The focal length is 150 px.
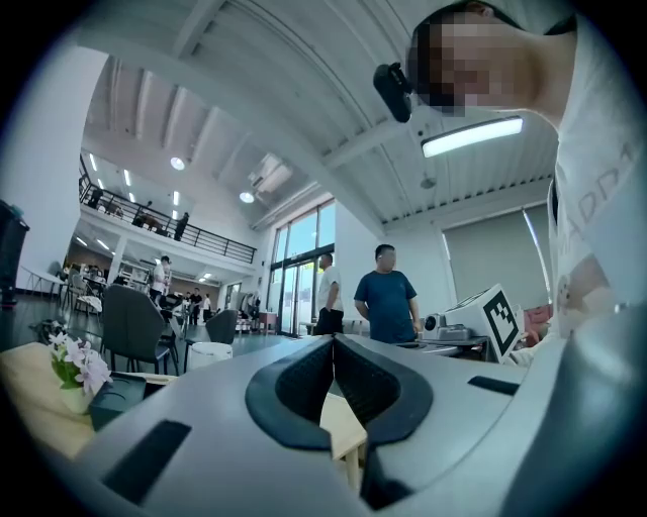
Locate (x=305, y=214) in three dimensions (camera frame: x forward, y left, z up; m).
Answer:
(5.448, 0.773, 1.657)

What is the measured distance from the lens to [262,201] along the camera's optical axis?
559.3 centimetres

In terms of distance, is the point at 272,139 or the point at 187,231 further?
the point at 187,231

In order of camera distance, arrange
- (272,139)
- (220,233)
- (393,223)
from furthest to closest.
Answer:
(220,233) → (393,223) → (272,139)

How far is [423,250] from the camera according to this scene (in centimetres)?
274.2

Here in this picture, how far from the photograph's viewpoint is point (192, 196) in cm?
433.6

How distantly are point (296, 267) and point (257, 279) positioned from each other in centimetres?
165.4

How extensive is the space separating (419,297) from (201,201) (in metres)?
7.360

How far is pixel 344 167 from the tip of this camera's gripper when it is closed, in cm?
226.8

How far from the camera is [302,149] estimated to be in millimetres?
1419

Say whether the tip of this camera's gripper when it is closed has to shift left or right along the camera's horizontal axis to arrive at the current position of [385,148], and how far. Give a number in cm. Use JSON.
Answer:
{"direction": "right", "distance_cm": 74.0}

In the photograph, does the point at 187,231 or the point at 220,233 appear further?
the point at 220,233

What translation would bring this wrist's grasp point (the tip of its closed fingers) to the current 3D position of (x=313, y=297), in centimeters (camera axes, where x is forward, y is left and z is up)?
(428.5, 38.9, -106.6)

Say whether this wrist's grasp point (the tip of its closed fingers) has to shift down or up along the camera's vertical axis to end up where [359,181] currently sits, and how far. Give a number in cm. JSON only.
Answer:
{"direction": "up", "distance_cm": 125.8}

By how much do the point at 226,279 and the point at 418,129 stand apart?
691.9 cm

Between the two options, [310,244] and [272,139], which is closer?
[272,139]

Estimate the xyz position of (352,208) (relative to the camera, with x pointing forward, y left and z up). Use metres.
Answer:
(2.381, -0.412, 0.828)

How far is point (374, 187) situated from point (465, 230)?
207.7 cm

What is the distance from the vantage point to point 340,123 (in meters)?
1.379

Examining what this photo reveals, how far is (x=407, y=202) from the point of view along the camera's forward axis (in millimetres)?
2495

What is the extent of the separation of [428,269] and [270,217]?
532.4 centimetres

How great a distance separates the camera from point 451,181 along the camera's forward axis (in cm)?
191.8

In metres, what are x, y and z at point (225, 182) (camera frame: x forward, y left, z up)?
(4.900, 3.899, 2.996)

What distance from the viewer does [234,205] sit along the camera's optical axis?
5.554 metres

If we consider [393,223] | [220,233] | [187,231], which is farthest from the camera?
[220,233]

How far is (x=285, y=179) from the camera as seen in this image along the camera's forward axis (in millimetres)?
4711

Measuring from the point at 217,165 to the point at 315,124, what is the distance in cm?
493.8
